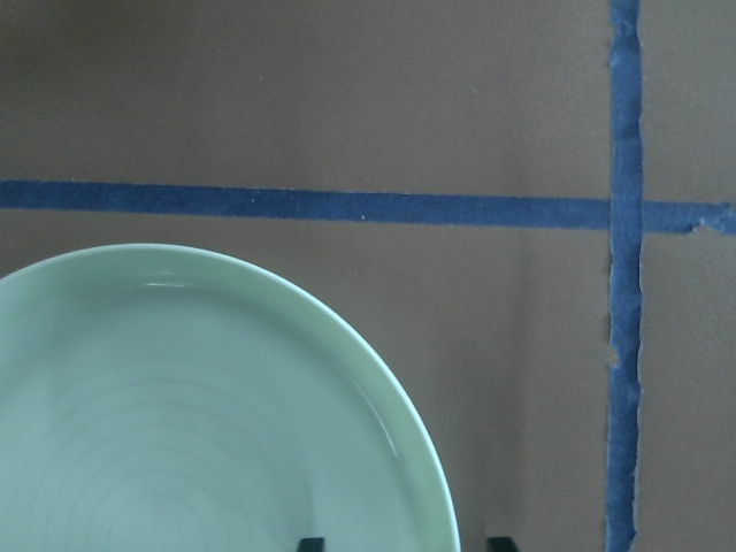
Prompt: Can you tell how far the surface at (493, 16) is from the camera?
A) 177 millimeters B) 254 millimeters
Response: A

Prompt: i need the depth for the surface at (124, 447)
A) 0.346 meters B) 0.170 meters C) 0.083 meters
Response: B

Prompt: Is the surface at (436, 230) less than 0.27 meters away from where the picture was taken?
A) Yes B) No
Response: A

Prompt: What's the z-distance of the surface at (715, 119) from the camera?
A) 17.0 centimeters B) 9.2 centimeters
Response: A

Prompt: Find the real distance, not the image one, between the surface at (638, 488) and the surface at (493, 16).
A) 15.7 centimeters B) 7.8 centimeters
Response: A

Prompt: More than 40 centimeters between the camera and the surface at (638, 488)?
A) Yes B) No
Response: B

